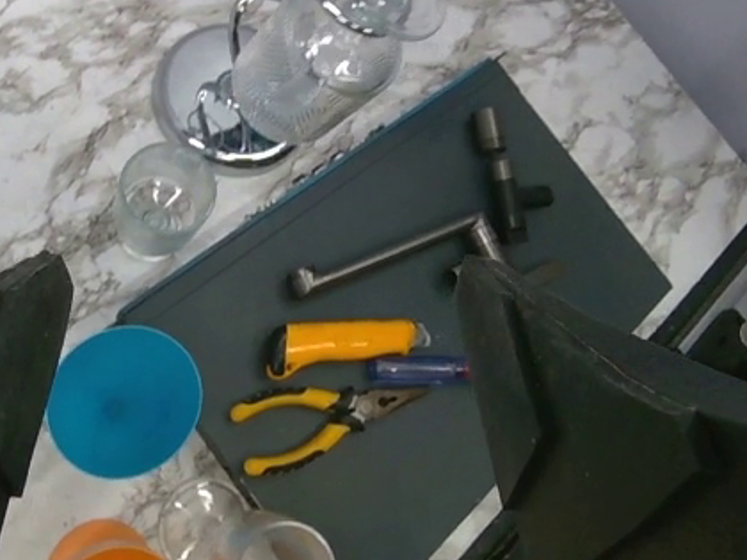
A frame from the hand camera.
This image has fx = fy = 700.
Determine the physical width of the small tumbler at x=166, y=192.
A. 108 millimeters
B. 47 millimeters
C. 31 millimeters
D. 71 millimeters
D
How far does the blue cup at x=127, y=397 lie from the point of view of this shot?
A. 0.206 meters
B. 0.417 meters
B
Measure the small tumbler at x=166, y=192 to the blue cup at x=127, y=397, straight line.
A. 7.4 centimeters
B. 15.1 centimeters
B
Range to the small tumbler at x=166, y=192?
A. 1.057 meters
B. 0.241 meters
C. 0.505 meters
C
